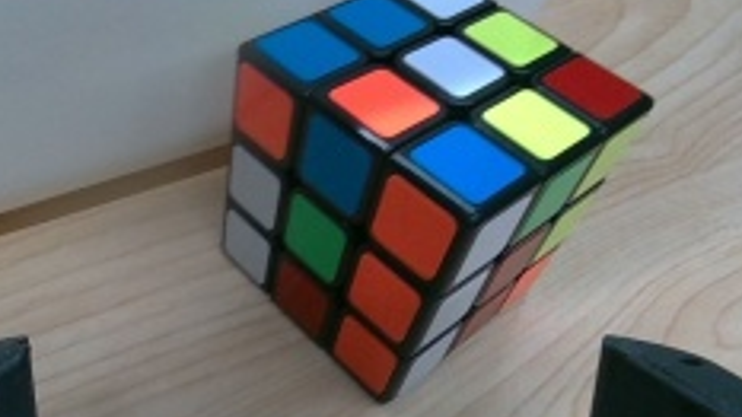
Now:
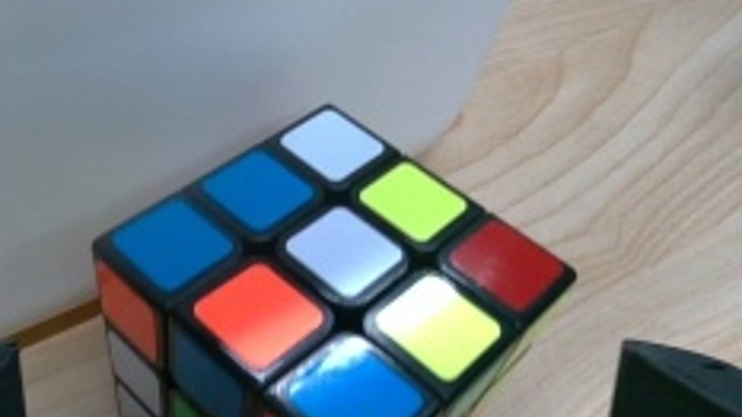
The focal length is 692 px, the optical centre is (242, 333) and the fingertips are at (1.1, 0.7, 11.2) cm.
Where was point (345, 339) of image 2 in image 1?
[455, 126]
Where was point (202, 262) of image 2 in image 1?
[334, 64]
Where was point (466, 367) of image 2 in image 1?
[560, 152]
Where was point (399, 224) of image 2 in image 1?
[500, 53]
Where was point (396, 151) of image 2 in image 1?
[494, 2]
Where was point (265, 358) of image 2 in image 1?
[391, 131]
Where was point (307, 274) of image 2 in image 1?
[423, 80]
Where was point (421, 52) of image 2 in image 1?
out of view
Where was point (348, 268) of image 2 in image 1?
[457, 79]
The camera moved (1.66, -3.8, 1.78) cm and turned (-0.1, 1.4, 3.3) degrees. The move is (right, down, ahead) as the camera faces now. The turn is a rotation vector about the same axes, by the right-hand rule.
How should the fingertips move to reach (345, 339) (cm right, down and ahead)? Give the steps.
In image 1: (455, 126)
Lens distortion: small
Corrected for the turn = (455, 126) rotated by (0.1, -1.4, -3.3) degrees = (425, 115)
Parallax in y = 115 − 339 = -224 px
Pixels from centre = 115 − 333 = -218 px
Depth = (focal length × move down − pixels from centre × move ahead) / parallax = (692 × (-3.8) − (-218) × 1.78) / (-224) = (-2629.6 − (-388.04)) / (-224) = -2241.56 / (-224) = 10.0 cm
Right of the camera = (x − centre x) × depth / focal length = (345 − 242) × 10.0 / 692 = 1.5 cm
Down from the camera = (y − centre y) × depth / focal length = (339 − 333) × 10.0 / 692 = 0.1 cm
From the fingertips = (right, down, depth) − fingertips = (1.5, 0.1, 10.0) − (1.1, 0.7, 11.2) = (0.4, -0.6, -1.2) cm
Between the fingers? yes
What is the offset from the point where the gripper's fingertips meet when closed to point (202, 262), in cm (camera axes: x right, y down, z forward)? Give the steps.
In image 1: (334, 64)
Lens distortion: small
Corrected for the turn = (334, 64) rotated by (0.1, -1.4, -3.3) degrees = (301, 59)
Parallax in y = 59 − 262 = -203 px
Pixels from centre = 59 − 333 = -274 px
Depth = (focal length × move down − pixels from centre × move ahead) / parallax = (692 × (-3.8) − (-274) × 1.78) / (-203) = (-2629.6 − (-487.72)) / (-203) = -2141.88 / (-203) = 10.6 cm
Right of the camera = (x − centre x) × depth / focal length = (202 − 242) × 10.6 / 692 = -0.6 cm
Down from the camera = (y − centre y) × depth / focal length = (262 − 333) × 10.6 / 692 = -1.1 cm
From the fingertips = (right, down, depth) − fingertips = (-0.6, -1.1, 10.6) − (1.1, 0.7, 11.2) = (-1.7, -1.8, -0.6) cm
Between the fingers? no
